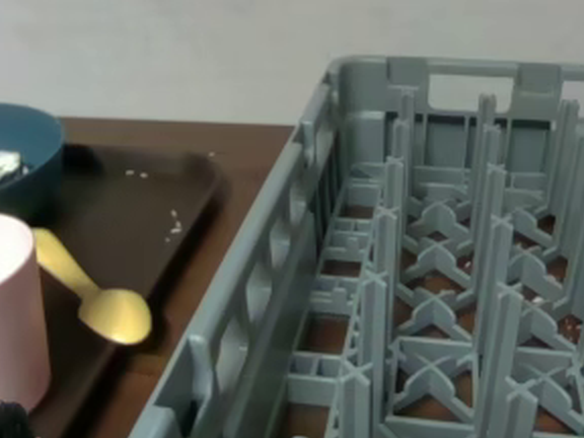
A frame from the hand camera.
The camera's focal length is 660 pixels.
Prompt: What's the distance from my viewpoint to pixel (205, 181)? I need it in cm. Number only.
Response: 53.0

Prompt: whether pixel (566, 94) is farther from the viewer than pixel (264, 434)
Response: yes

Prompt: Determine the distance from pixel (518, 74) to pixel (264, 434). I need it in cm. Number only.
Response: 31.6

Prompt: distance from camera to pixel (169, 244)? I need it in cm. Number only.
Response: 45.4

Prompt: i need the depth for pixel (495, 153)
I need it in cm. Number only.
Response: 46.4

Prompt: In this image, is pixel (179, 209) over 90 centimeters away from the camera?
Response: no

